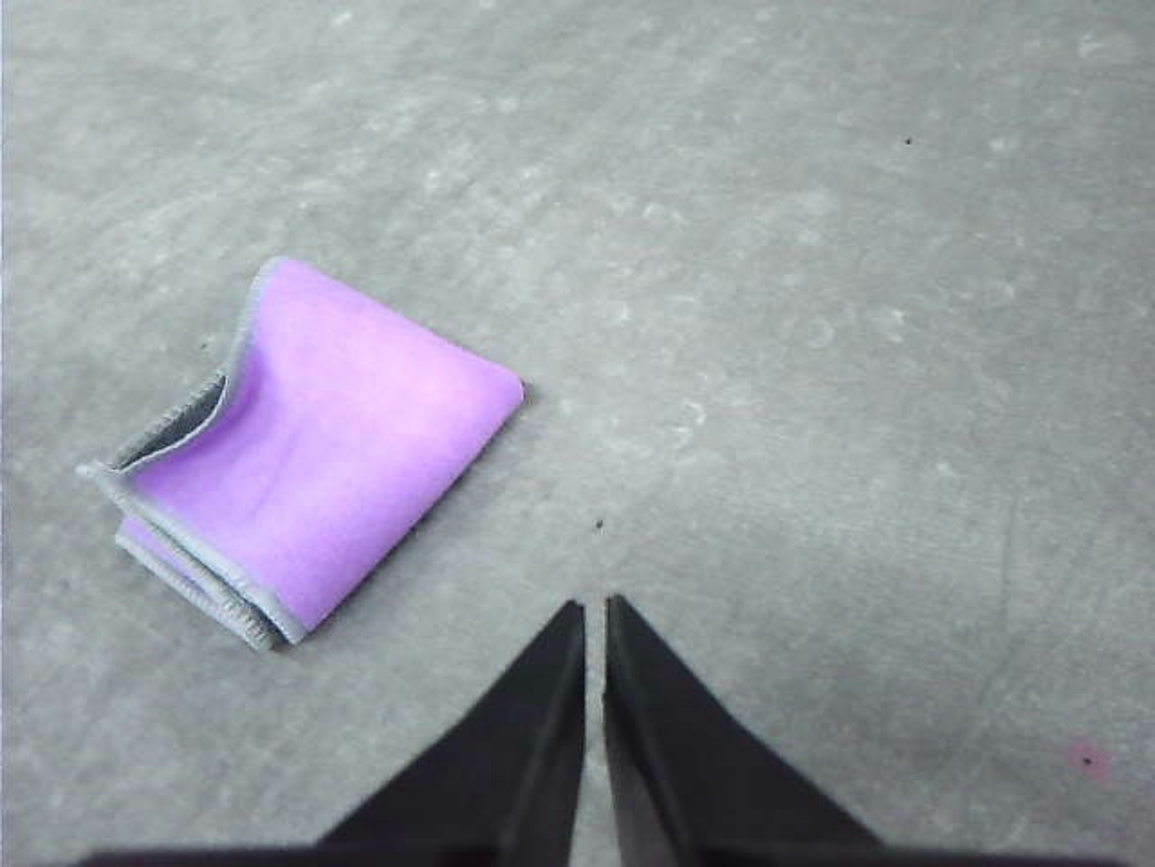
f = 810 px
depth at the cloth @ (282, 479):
31.0 cm
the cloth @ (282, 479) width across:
13.0 cm
